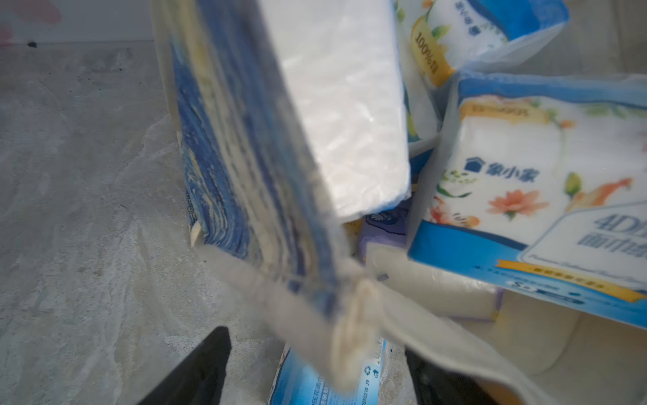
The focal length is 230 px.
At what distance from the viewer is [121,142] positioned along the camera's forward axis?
0.259 meters

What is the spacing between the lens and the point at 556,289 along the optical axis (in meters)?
0.106

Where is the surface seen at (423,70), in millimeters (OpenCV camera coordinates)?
(57, -69, 122)

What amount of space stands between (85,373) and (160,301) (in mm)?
72

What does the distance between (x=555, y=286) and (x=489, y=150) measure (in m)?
0.076

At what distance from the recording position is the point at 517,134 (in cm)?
8.2

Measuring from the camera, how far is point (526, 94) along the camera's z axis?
0.090 meters

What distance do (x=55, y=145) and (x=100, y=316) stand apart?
17.2cm

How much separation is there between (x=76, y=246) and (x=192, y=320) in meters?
0.130

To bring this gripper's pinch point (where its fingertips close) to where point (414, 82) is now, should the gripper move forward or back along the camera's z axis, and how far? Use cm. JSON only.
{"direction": "forward", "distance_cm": 2.9}

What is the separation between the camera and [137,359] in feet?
0.706

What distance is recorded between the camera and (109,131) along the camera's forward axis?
0.847 feet

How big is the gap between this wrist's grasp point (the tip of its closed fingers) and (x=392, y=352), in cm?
27.9

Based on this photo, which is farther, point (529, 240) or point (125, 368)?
point (125, 368)

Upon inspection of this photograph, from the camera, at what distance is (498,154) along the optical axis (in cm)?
8.3

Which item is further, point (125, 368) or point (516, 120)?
point (125, 368)

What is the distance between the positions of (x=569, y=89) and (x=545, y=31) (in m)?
0.045

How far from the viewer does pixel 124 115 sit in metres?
0.268

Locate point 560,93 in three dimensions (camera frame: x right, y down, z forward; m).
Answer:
(0.096, -0.042, 0.090)

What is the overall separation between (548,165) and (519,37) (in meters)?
0.071

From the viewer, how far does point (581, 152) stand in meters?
0.078

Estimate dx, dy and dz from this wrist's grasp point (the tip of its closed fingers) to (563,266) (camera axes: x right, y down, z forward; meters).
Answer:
(0.107, -0.026, 0.003)

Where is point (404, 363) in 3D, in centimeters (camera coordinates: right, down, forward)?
(12.0, 20.6, 31.6)

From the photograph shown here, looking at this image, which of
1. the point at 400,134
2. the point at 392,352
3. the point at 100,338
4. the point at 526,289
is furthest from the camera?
the point at 392,352

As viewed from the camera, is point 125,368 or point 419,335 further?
point 125,368

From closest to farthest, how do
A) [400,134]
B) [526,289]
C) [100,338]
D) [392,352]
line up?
[400,134] → [526,289] → [100,338] → [392,352]

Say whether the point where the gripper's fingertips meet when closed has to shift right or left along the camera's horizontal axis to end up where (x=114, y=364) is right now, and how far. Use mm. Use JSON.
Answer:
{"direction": "left", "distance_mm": 189}
